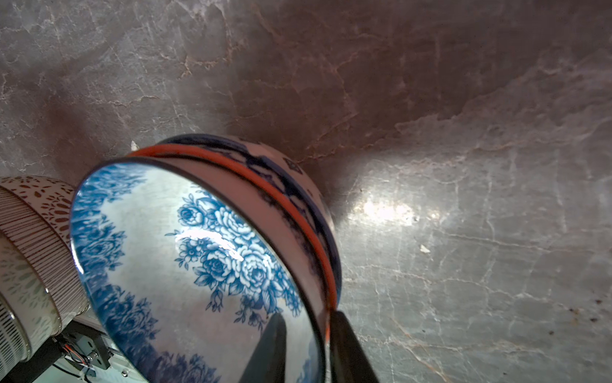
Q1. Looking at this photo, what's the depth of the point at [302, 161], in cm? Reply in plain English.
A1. 15.4 centimeters.

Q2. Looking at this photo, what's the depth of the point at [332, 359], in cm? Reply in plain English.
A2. 8.0 centimeters.

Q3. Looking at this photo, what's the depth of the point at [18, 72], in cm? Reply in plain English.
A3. 19.6 centimeters.

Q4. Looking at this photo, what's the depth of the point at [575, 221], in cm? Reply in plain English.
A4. 12.5 centimeters.

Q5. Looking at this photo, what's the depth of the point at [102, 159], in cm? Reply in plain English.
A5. 20.7 centimeters.

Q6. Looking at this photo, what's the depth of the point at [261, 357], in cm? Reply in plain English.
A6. 7.2 centimeters.

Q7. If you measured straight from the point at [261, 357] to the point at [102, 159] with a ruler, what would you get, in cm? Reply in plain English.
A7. About 21.9 centimeters.

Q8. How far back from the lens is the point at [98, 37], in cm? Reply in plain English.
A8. The depth is 16.1 centimeters.

